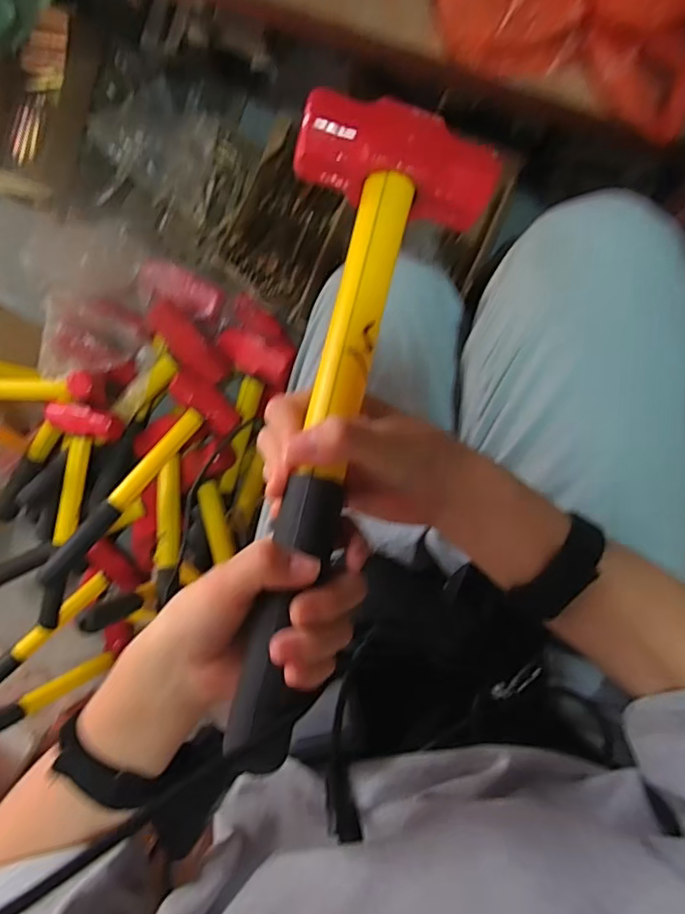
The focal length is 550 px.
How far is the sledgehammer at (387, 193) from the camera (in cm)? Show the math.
Edge pixels: (413, 105), (245, 767)
Actual size parallel to the image plane ≈ 33.7 cm
Apparent size = √((413 − 245)² + (767 − 105)²) = 683 px
Depth = focal length × actual size / apparent size = 550 × 33.7 / 683 = 27.1 cm
